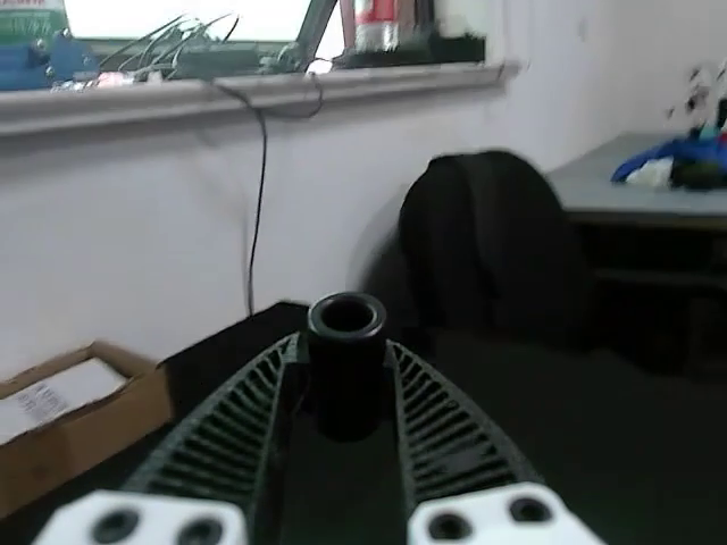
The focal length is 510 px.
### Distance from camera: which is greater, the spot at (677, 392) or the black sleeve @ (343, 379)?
The spot at (677, 392), by depth.

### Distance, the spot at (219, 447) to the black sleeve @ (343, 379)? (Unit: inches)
approx 1.4 inches

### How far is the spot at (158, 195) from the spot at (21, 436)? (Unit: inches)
Somewhere around 11.7 inches.

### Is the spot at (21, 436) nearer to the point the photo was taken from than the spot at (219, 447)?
no

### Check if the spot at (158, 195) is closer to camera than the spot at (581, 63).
yes

